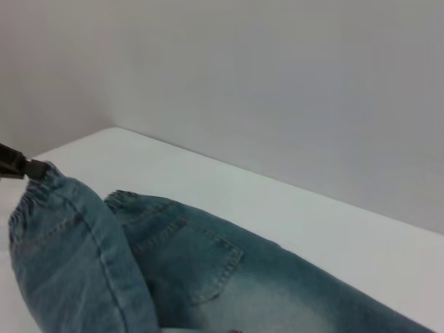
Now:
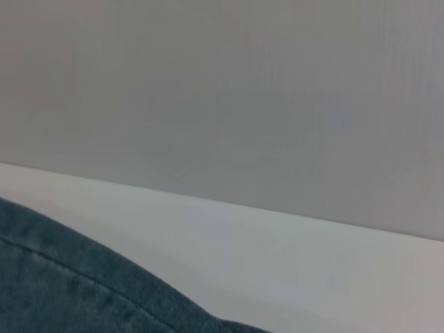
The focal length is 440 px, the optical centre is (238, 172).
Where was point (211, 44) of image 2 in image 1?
[420, 99]
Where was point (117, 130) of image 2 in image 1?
[324, 153]
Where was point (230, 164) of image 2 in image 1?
[419, 194]
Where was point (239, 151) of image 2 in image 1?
[429, 185]
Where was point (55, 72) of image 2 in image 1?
[286, 105]
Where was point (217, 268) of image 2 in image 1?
[398, 276]
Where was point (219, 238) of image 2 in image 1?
[401, 253]
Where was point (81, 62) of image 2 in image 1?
[308, 100]
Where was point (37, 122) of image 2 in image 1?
[263, 138]
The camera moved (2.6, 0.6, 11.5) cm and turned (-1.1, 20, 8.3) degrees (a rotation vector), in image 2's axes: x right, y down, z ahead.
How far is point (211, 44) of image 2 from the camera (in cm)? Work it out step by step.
Same point in image 1: (420, 99)
Lens distortion: small
Without the rotation = (420, 99) rotated by (1.1, -20, -8.3) degrees = (246, 83)
Disparity in y = 83 - 44 = 39 px
Pixels from centre = 83 - 172 = -89 px
Depth = (focal length × move down - pixels from centre × move ahead) / disparity = (440 × 0.6 - (-89) × 11.5) / 39 = (264 - (-1023.5)) / 39 = 1287.5 / 39 = 33.0 cm
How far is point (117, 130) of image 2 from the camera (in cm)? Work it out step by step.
Same point in image 1: (324, 153)
Lens distortion: small
Without the rotation = (324, 153) rotated by (1.1, -20, -8.3) degrees = (165, 144)
Disparity in x = 165 - 117 = 48 px
Pixels from centre = 165 - 238 = -73 px
Depth = (focal length × move right - pixels from centre × move ahead) / disparity = (440 × 2.6 - (-73) × 11.5) / 48 = (1144 - (-839.5)) / 48 = 1983.5 / 48 = 41.3 cm
